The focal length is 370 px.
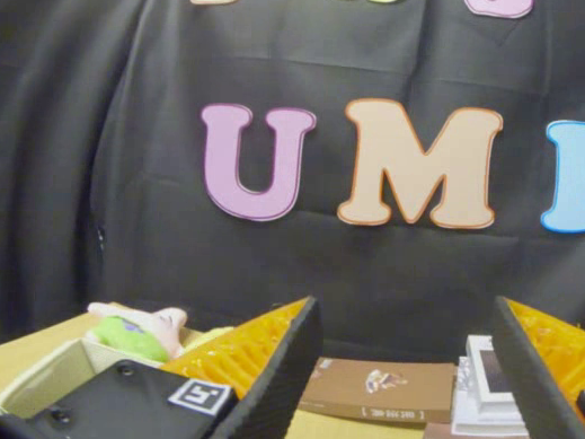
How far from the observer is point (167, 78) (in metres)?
0.95

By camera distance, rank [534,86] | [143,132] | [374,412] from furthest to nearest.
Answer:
[143,132], [534,86], [374,412]

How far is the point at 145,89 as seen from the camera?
95.9cm

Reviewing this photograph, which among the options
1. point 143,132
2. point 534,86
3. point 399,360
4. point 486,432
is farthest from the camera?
point 143,132

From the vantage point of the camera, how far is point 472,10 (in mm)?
702

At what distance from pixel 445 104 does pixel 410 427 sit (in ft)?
2.50

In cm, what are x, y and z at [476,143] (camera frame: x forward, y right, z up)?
(73.9, 40.9, 19.2)

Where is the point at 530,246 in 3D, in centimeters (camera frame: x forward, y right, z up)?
(72.7, 53.7, -9.1)

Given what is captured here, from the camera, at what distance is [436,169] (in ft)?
2.53

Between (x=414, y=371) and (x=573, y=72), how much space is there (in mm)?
874

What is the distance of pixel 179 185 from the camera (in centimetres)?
94.9

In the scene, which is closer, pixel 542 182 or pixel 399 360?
pixel 542 182

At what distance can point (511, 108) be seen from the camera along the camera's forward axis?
704mm

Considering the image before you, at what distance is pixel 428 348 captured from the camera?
816mm

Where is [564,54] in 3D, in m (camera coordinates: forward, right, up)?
(0.643, 0.651, 0.466)

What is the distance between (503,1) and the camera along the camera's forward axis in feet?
2.20

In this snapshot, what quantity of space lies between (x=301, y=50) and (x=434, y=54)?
13.09 inches

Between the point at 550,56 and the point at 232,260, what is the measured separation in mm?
993

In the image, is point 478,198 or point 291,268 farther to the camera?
point 291,268

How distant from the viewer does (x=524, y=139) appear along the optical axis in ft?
2.32

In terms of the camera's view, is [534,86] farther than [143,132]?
No

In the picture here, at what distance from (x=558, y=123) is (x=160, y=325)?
1.02 meters

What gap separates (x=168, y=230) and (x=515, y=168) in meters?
0.90
